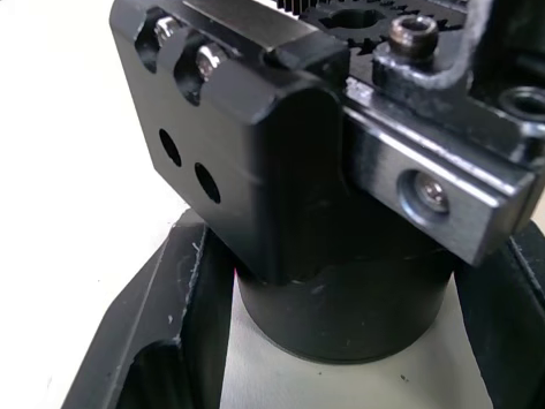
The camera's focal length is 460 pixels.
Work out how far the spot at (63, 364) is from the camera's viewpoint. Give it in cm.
9.4 cm.

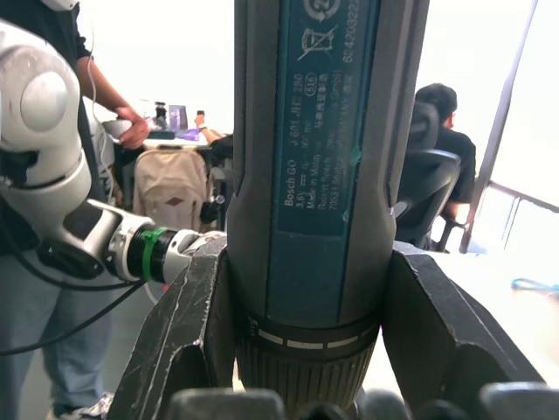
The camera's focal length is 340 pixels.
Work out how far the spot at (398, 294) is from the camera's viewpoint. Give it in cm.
7.5 cm.

